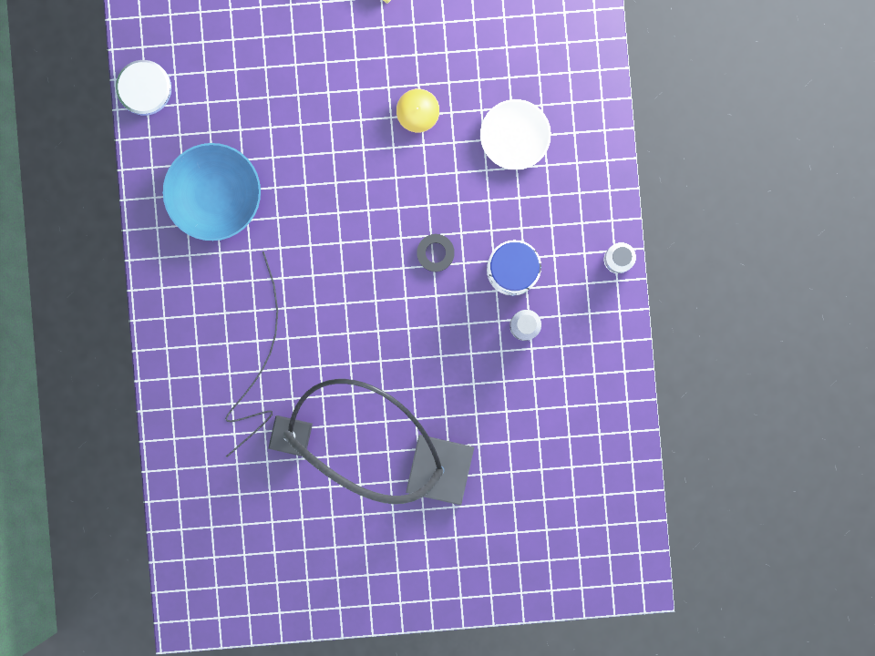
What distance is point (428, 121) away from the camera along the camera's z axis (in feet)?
14.728

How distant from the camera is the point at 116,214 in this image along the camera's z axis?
528.4cm

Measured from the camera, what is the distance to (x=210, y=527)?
178.41 inches

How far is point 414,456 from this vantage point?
14.763 ft

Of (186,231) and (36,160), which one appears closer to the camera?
(186,231)

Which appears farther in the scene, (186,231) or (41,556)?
(41,556)

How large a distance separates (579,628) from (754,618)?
0.321 meters

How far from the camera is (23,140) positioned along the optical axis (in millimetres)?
5286

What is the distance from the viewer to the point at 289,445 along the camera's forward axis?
448.2 cm

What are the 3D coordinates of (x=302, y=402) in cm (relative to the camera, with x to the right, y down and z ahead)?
(-20.7, 11.4, 440.2)

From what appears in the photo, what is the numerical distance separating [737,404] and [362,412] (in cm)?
100.0

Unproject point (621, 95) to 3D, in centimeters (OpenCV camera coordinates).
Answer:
(29.0, -36.8, 454.3)

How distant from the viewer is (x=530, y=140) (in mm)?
4537

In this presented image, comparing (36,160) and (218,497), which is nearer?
(218,497)

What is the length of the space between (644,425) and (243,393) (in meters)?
0.635

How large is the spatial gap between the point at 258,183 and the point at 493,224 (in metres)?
0.377

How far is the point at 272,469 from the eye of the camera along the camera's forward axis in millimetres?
4533
